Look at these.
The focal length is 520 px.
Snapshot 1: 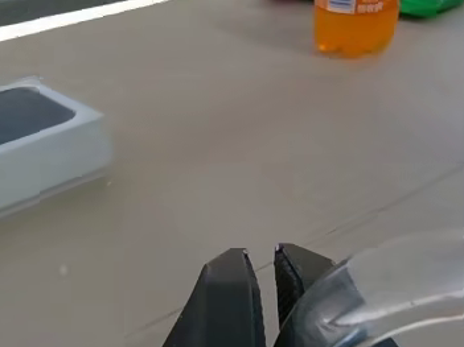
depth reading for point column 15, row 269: 21.9 centimetres
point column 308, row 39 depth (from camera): 46.3 centimetres
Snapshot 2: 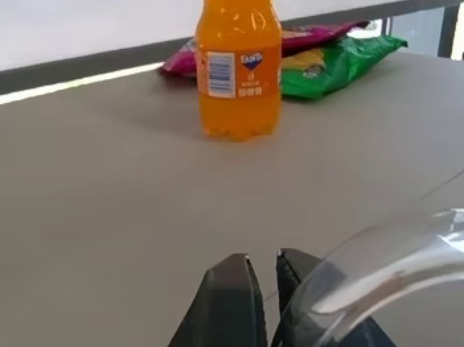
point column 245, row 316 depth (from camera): 7.1 centimetres
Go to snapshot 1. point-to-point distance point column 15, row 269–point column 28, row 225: 3.2 centimetres
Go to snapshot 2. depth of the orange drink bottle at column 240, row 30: 37.8 centimetres
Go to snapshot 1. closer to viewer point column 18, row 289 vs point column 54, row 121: point column 18, row 289
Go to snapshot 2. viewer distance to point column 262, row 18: 38.1 centimetres
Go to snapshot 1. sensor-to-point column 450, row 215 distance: 23.5 centimetres
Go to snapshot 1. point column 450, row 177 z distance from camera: 26.3 centimetres
